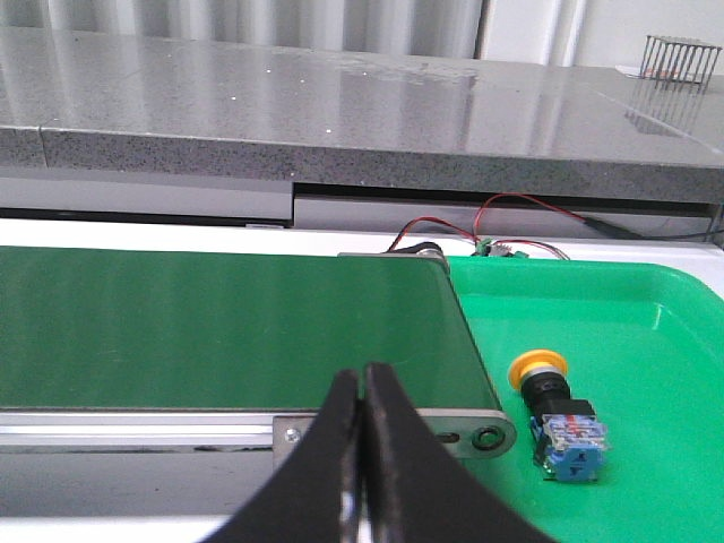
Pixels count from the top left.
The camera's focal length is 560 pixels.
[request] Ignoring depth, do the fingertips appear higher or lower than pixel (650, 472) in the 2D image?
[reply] higher
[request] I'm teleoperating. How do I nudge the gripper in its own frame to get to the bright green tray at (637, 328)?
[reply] 22.2 cm right; 14.3 cm down; 31.2 cm forward
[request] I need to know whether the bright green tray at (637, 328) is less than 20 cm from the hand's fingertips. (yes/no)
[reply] no
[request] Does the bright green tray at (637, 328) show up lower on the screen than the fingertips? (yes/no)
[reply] no
